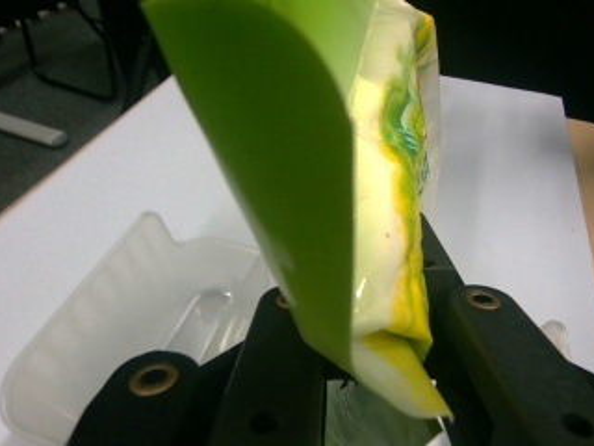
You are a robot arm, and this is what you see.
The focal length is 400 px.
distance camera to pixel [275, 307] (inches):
3
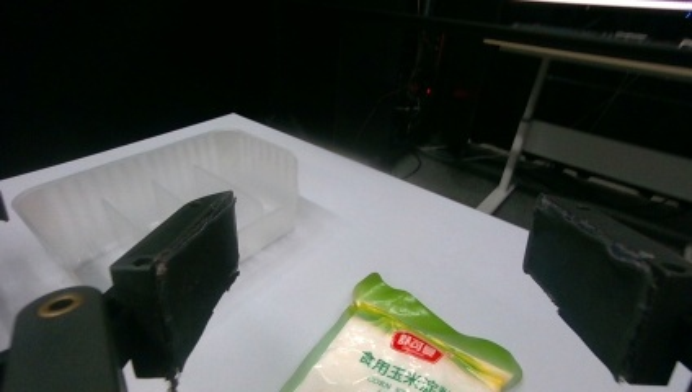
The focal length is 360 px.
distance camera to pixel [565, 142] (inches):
60
